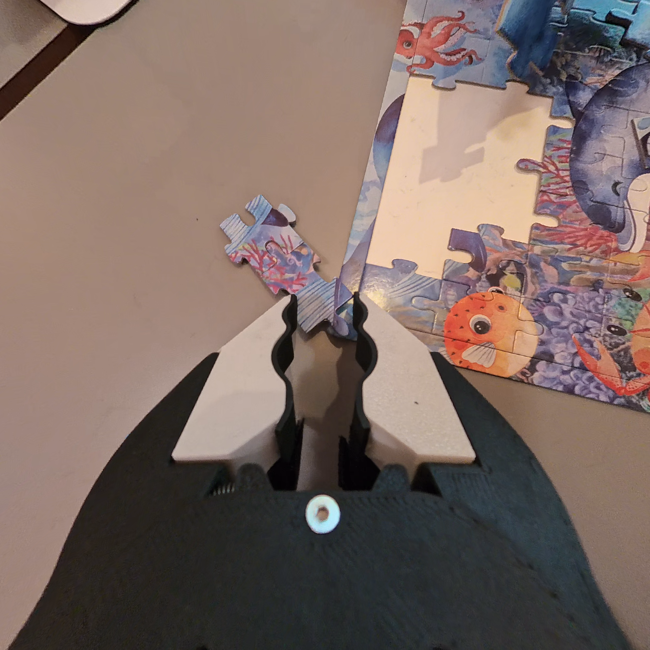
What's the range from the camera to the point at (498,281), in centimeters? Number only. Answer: 16.5
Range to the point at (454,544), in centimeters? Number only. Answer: 4.5
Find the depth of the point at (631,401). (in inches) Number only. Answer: 6.0
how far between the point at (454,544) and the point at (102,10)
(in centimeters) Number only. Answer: 35.4
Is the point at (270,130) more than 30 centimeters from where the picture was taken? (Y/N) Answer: N
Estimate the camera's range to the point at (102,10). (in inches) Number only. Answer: 7.8
